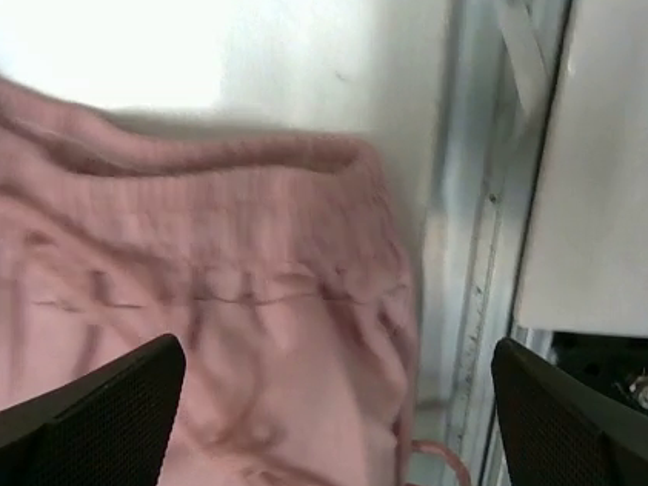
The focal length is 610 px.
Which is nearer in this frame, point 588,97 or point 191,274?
point 588,97

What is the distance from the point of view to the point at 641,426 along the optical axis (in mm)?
87

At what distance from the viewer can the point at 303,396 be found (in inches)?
8.28

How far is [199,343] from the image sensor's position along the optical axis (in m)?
0.219

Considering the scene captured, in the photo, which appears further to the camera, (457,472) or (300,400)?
(457,472)

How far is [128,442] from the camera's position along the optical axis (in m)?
0.114

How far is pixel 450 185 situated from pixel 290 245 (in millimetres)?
63

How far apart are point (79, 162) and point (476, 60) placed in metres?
0.144

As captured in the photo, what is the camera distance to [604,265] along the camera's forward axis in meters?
0.211

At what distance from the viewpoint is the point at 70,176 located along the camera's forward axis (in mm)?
220

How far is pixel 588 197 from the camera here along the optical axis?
0.204 meters

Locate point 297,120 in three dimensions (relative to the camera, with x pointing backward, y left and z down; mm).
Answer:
(-210, 9, -41)

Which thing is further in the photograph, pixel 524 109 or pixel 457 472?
pixel 457 472

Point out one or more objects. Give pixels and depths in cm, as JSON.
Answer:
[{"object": "elastic waistband", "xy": [222, 191], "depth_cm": 21.8}]

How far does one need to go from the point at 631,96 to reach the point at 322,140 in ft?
0.336

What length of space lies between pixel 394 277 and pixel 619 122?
3.59 inches

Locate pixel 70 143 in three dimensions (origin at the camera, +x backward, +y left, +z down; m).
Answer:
(-0.218, 0.089, -0.034)

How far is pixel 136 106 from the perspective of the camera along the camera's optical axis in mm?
213
